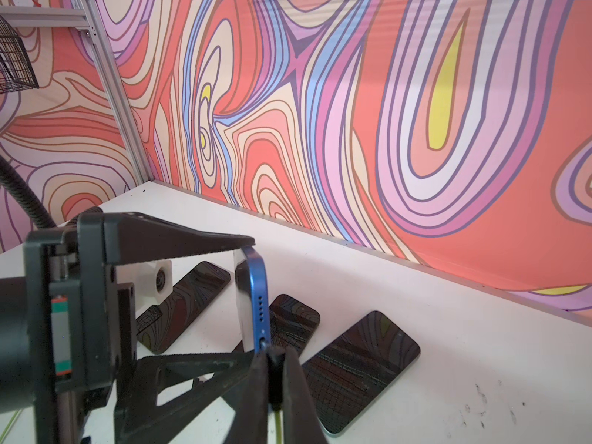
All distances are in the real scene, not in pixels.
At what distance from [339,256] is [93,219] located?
0.401m

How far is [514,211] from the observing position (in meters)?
0.369

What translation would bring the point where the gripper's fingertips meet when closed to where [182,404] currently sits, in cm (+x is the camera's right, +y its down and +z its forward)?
(-5.4, 4.0, 3.4)

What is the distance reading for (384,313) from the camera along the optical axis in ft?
1.208

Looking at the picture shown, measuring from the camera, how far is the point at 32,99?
505mm

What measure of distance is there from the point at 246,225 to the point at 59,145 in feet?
1.635

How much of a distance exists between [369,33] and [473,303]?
15.36 inches

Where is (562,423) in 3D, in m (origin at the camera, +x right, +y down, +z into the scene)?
(0.264, 0.187, 0.269)

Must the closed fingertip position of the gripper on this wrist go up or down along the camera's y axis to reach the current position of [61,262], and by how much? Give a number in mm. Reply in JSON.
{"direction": "up", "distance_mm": 34}

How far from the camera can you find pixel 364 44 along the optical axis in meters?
0.365

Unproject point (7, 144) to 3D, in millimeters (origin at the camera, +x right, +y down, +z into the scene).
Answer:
(-617, -155, 484)

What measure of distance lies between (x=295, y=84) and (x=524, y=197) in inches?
14.65

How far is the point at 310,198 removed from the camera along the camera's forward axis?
20.58 inches

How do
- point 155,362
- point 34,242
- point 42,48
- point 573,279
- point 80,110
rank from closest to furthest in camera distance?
point 34,242 → point 155,362 → point 573,279 → point 42,48 → point 80,110

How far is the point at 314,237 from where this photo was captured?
0.503 meters

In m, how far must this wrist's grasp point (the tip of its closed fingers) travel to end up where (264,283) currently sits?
0.031

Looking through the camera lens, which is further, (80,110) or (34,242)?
(80,110)

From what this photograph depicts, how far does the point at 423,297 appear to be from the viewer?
0.391m

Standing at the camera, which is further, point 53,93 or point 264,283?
point 53,93

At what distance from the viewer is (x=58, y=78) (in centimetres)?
53.7

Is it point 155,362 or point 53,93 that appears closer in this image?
point 155,362

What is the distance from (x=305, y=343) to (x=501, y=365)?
0.231 m

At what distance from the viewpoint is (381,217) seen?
46.8 cm

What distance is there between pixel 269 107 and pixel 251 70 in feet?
0.228

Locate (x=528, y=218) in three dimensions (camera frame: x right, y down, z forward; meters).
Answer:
(0.317, -0.005, 0.365)

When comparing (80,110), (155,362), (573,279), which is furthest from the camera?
(80,110)

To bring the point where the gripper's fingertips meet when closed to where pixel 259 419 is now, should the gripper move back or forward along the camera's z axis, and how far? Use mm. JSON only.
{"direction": "back", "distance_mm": 37}
